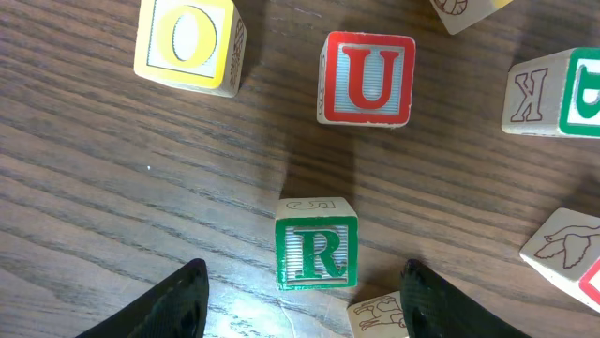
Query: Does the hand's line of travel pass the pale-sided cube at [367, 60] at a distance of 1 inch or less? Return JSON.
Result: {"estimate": false}
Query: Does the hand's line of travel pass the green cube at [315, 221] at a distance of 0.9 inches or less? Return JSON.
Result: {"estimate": true}
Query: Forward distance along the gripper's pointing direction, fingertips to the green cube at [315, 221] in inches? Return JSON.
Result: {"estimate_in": 0.7}
